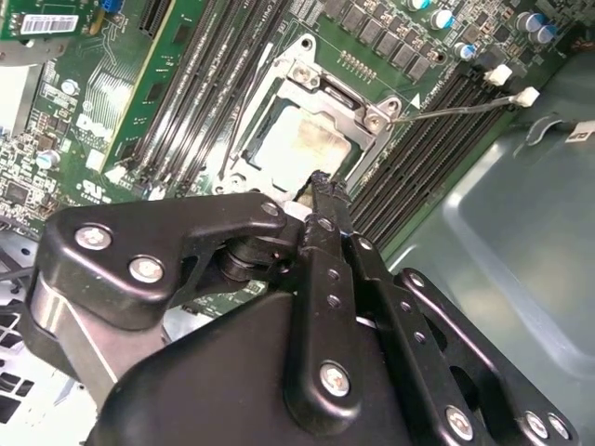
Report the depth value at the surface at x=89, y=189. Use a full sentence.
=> From the viewpoint of this photo, the surface at x=89, y=189 is 0.219 m away.
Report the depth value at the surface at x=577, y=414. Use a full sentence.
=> From the viewpoint of this photo, the surface at x=577, y=414 is 0.115 m away.
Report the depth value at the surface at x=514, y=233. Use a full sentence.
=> From the viewpoint of this photo, the surface at x=514, y=233 is 0.174 m away.
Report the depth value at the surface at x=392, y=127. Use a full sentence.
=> From the viewpoint of this photo, the surface at x=392, y=127 is 0.203 m away.
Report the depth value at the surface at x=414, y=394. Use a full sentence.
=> From the viewpoint of this photo, the surface at x=414, y=394 is 0.070 m away.
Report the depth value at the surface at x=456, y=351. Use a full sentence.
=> From the viewpoint of this photo, the surface at x=456, y=351 is 0.100 m away.
